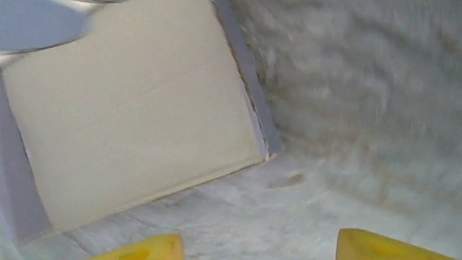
1. State which way the box at pixel (117, 116) must move sideways for it to be horizontally centred in the photo.
(A) left
(B) right
(B)
2. Assess: does a 80 millimeters forward motion of the gripper take the fingertips past the box at pixel (117, 116)?
(A) Yes
(B) No
(B)
